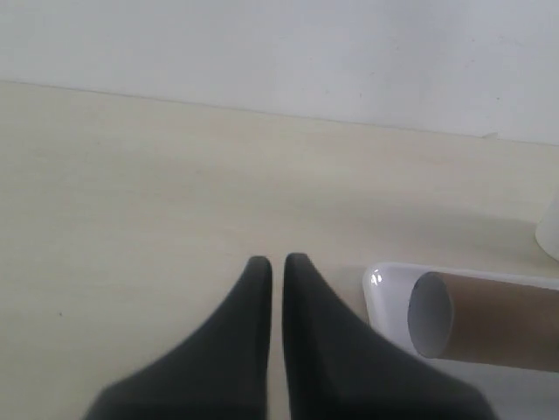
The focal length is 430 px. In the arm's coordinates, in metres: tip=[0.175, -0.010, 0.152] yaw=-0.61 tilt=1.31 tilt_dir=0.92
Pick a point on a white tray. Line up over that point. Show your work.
White tray: at (521, 394)
Going straight down, the gripper lands: below the picture
Error right in the picture ≈ 0.196 m
Error up in the picture ≈ 0.087 m
Picture right, in the arm's axes = (cos(yaw), sin(yaw)) = (cos(-0.61), sin(-0.61)) = (0.820, -0.573)
Picture up, in the arm's axes = (-sin(yaw), cos(yaw)) = (0.573, 0.820)
Move = error right × picture right + error up × picture up = 0.196 × (0.820, -0.573) + 0.087 × (0.573, 0.820) = (0.211, -0.041) m
Goal = tip + move = (0.175, -0.010) + (0.211, -0.041) = (0.386, -0.051) m
Distance to move = √(0.211² + (-0.041)²) = 0.215 m
Lined up before the move (within 0.02 m)? 0.215 ≥ 0.02, so no
